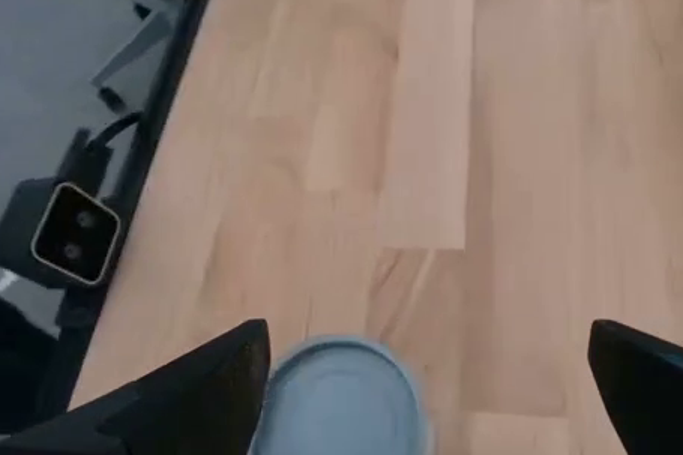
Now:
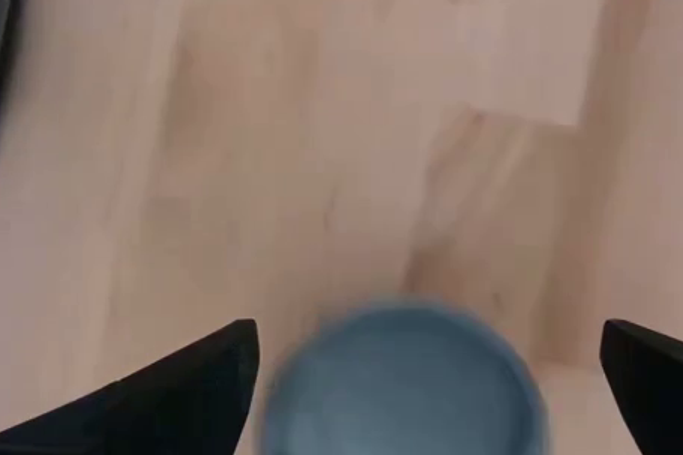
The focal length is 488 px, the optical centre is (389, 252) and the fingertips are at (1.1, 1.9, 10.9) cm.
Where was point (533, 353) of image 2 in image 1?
[457, 405]
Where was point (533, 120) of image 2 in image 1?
[435, 249]
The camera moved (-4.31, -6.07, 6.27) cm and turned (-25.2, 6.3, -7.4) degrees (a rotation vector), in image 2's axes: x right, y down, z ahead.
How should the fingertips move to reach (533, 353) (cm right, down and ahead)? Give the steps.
Match in image 1: (457, 405)
Lens distortion: small
Corrected for the turn = (457, 405) rotated by (25.2, -6.3, 7.4) degrees = (395, 189)
Shift in y = 189 - 353 = -164 px
Pixels from centre = 189 - 252 = -63 px
Depth = (focal length * move down - pixels from centre * move ahead) / shift = (488 * (-6.07) - (-63) * 6.27) / (-164) = (-2962.16 - (-395.01)) / (-164) = -2567.15 / (-164) = 15.7 cm
Right of the camera = (x - centre x) * depth / focal length = (533 - 389) * 15.7 / 488 = 4.6 cm
Down from the camera = (y - centre y) * depth / focal length = (353 - 252) * 15.7 / 488 = 3.2 cm
From the fingertips = (right, down, depth) - fingertips = (4.6, 3.2, 15.7) - (1.1, 1.9, 10.9) = (3.5, 1.3, 4.8) cm
Would the fingertips close on that exact spot? no
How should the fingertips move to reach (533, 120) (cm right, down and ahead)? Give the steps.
Match in image 1: (435, 249)
Lens distortion: small
Corrected for the turn = (435, 249) rotated by (25.2, -6.3, 7.4) degrees = (397, 23)
Shift in x = 397 - 533 = -136 px
Pixels from centre = 397 - 389 = 8 px
Depth = (focal length * move right - pixels from centre * move ahead) / shift = (488 * (-4.31) - 8 * 6.27) / (-136) = (-2103.28 - 50.16) / (-136) = -2153.44 / (-136) = 15.8 cm
Right of the camera = (x - centre x) * depth / focal length = (533 - 389) * 15.8 / 488 = 4.7 cm
Down from the camera = (y - centre y) * depth / focal length = (120 - 252) * 15.8 / 488 = -4.3 cm
From the fingertips = (right, down, depth) - fingertips = (4.7, -4.3, 15.8) - (1.1, 1.9, 10.9) = (3.6, -6.2, 4.9) cm
Would the fingertips close on that exact spot? no
